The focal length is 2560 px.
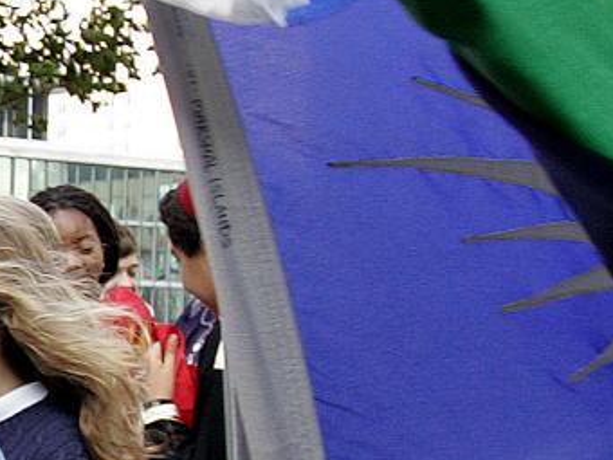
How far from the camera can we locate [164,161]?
31.7m

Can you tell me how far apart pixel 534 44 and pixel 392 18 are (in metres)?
0.74

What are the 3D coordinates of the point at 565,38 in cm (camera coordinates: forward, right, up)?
(211, 21, 15)

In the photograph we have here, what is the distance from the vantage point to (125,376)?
4.50 metres

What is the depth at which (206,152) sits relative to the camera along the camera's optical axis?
266 centimetres

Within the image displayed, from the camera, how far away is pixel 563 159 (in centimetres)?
215

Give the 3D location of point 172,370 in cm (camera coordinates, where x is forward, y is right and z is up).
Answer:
(696, -36, -38)

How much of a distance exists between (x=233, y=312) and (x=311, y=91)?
0.26 m

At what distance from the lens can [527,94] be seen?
2129 mm

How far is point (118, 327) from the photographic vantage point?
513 centimetres

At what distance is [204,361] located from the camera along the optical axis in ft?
20.2

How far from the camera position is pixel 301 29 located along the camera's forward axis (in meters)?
2.80

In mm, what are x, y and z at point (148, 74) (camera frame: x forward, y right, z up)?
(23160, -1422, 1402)

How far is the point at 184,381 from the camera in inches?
273
